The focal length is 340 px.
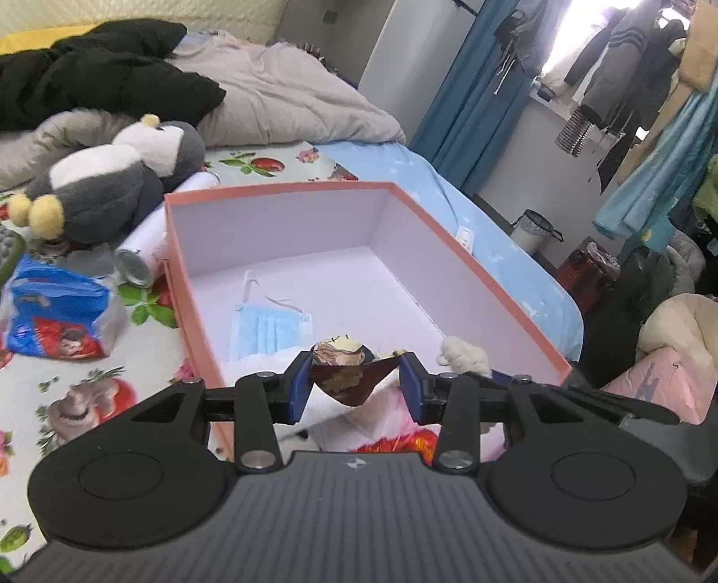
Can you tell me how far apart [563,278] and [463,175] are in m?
1.117

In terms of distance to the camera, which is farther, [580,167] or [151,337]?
[580,167]

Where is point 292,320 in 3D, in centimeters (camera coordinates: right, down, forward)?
(-7.6, 4.5, 38.3)

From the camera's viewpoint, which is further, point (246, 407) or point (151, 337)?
point (151, 337)

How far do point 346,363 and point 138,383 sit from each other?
245 millimetres

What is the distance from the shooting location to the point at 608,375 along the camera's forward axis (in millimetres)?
1221

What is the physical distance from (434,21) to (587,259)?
5.513 feet

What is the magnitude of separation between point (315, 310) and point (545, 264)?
2060 millimetres

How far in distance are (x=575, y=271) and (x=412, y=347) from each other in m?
1.463

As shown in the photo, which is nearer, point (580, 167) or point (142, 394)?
point (142, 394)

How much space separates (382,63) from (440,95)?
64.4cm

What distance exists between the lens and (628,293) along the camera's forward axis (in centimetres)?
118.2

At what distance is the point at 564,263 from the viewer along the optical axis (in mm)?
1527

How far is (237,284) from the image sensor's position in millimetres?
391

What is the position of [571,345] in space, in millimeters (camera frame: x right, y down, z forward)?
(499, 148, 663)

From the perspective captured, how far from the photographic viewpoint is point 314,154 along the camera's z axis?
2.284ft

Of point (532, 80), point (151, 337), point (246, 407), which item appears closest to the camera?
point (246, 407)

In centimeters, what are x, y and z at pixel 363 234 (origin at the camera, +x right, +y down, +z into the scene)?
(0.7, -7.1, 50.7)

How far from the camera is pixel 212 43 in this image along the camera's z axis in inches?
32.16

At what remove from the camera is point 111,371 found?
0.259 m

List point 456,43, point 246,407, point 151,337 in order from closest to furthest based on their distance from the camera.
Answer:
point 246,407, point 151,337, point 456,43

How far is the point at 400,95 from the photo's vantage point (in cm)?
199.9

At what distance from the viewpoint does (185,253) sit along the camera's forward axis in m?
0.345
